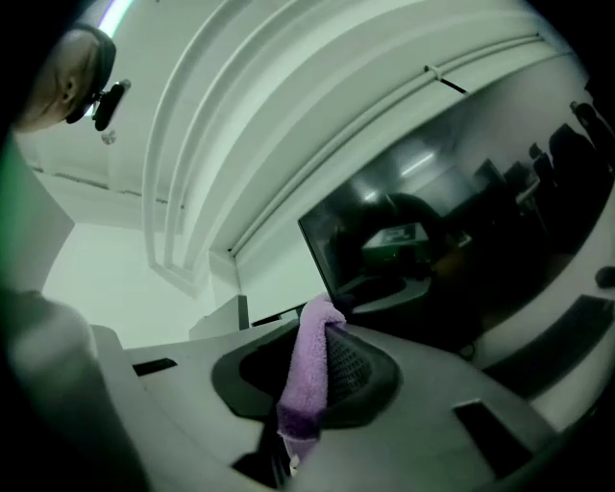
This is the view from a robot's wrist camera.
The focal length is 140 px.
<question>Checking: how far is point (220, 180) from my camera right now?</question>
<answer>801 mm</answer>
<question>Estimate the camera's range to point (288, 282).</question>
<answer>733 mm</answer>
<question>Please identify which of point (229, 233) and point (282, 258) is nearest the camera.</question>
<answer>point (282, 258)</answer>
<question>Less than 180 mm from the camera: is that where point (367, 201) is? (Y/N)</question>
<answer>Y</answer>
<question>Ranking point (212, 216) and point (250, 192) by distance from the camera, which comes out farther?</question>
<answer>point (212, 216)</answer>
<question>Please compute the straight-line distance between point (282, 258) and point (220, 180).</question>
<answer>657 mm</answer>
